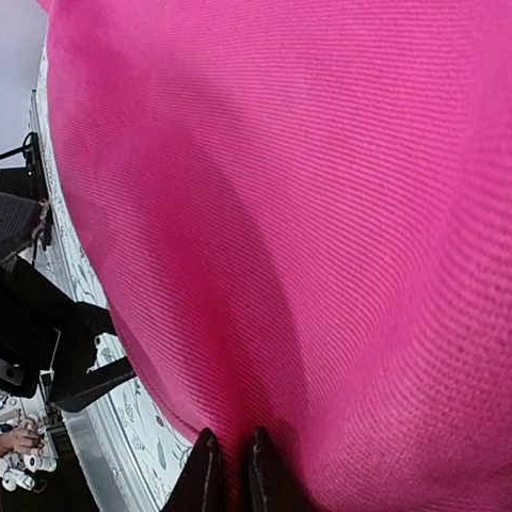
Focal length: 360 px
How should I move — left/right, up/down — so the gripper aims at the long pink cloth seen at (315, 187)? 1.9 cm right and 6.6 cm up
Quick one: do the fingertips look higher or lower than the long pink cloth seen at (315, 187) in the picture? lower
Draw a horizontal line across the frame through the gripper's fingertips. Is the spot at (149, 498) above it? no
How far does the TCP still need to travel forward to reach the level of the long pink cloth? 1.9 cm
